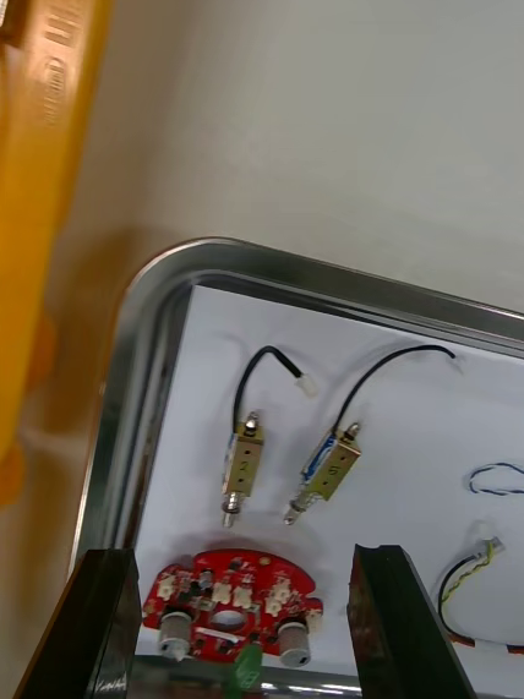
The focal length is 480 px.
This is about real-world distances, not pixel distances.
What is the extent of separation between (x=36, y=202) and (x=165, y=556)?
0.191 meters

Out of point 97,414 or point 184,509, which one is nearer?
point 97,414

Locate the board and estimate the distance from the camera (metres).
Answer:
(229,594), 0.245 metres

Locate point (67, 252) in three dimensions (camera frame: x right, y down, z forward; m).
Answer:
(-0.082, -0.041, 0.199)

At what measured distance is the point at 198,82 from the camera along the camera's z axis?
0.185 m

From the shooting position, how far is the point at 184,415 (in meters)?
0.226

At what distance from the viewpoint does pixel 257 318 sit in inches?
8.45

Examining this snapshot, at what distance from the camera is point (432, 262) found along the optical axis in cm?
22.0

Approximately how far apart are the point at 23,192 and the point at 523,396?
0.238 metres

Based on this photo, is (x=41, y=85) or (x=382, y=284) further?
(x=382, y=284)

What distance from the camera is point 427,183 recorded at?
20.8 centimetres

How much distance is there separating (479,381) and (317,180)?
12.6cm

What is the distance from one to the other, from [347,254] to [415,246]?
0.104ft

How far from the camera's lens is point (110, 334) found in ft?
0.601

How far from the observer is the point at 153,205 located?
0.647ft

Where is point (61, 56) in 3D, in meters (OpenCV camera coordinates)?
(-0.052, -0.076, 0.120)

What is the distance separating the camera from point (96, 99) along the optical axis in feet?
0.599
